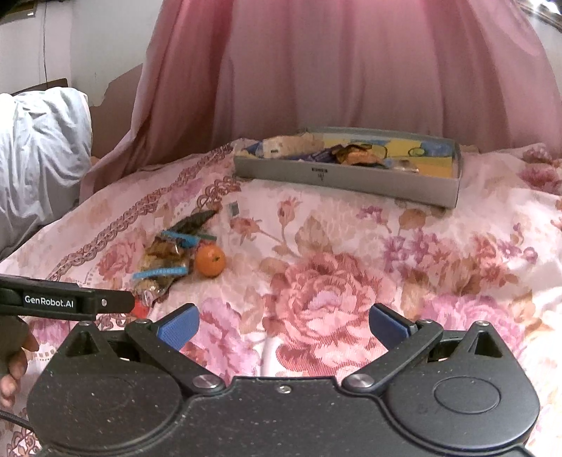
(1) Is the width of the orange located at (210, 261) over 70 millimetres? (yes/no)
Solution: no
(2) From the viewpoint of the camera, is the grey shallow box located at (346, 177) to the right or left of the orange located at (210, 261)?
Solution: right
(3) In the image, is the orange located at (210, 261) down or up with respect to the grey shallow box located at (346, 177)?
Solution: down
